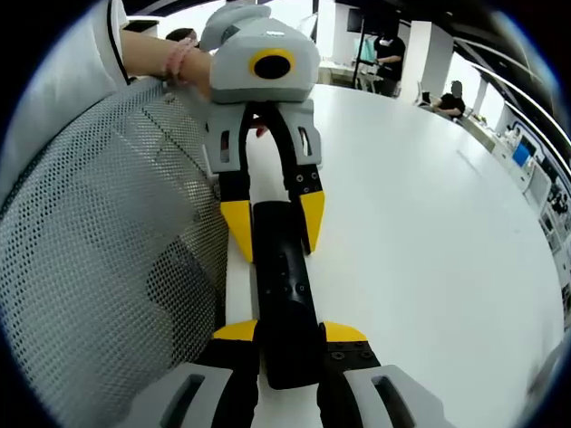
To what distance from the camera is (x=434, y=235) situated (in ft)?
0.567

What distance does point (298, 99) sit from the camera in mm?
133

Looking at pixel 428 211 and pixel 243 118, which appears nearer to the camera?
pixel 243 118

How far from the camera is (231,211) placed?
13.4 cm

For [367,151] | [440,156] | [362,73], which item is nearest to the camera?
[367,151]

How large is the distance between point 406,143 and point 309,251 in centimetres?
33.9

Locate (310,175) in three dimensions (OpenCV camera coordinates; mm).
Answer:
(19, -30, 145)

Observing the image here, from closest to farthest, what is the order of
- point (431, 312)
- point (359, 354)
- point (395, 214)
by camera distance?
point (359, 354) < point (431, 312) < point (395, 214)

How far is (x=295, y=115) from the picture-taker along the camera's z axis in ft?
0.454

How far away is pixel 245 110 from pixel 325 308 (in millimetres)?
164

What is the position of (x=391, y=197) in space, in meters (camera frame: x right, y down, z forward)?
(0.131, -0.022, 0.209)

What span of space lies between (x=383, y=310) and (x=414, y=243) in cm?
8.4

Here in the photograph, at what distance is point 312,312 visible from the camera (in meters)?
0.109

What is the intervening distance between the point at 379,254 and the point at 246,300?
0.402 ft

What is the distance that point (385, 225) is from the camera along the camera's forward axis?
181 mm

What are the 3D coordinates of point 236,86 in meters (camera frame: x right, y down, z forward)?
(-0.033, -0.087, 0.106)

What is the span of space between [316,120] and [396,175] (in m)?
0.193

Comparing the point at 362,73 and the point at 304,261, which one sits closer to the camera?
the point at 304,261

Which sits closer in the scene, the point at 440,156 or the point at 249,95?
the point at 249,95

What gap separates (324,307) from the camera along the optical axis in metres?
0.129

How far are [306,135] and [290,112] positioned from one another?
0.91 inches

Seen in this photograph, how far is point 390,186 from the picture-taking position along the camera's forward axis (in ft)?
0.730

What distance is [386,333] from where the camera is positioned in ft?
0.367
